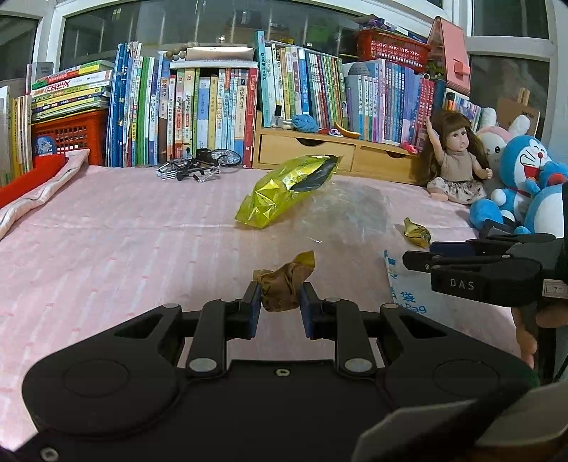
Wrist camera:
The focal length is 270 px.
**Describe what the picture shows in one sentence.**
Black gripper jaws face crumpled wrappers on a pink cloth-covered surface, with rows of books, a doll and plush toys at the back and another black device at the right.

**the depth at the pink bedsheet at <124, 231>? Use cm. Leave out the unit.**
28.8

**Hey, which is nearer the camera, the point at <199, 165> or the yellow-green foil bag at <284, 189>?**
yellow-green foil bag

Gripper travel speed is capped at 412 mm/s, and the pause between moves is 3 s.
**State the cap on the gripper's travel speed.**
The gripper's travel speed is capped at 412 mm/s.

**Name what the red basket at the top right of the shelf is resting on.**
The row of books

